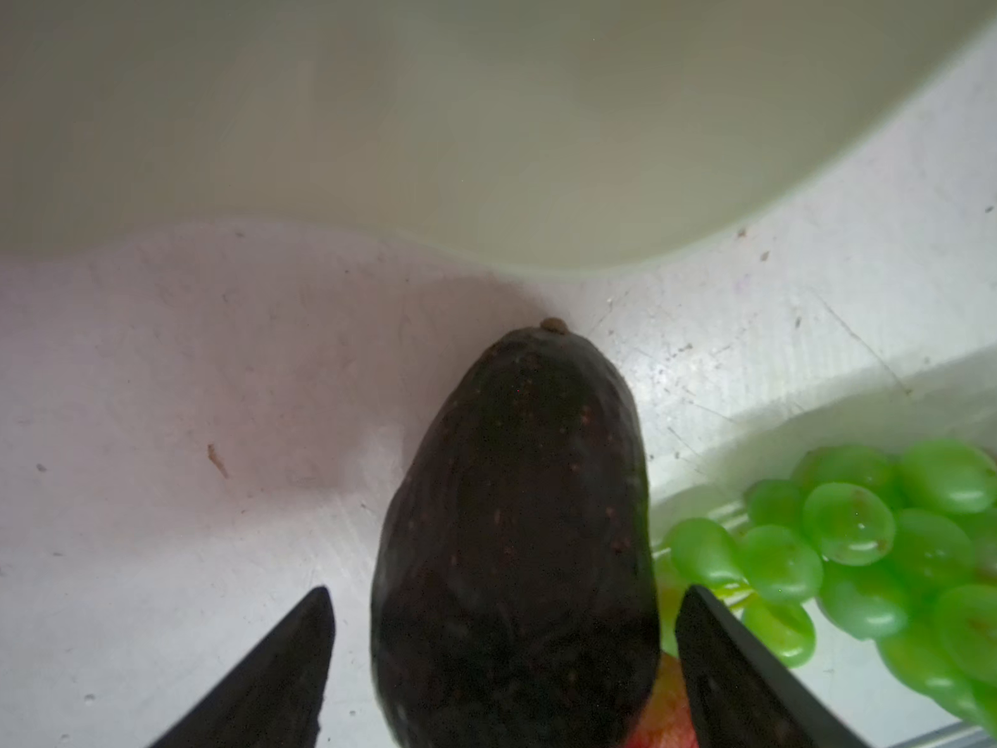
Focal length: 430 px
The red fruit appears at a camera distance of 10.8 cm.
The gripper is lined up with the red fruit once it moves 4.2 cm to the right and 3.7 cm down.
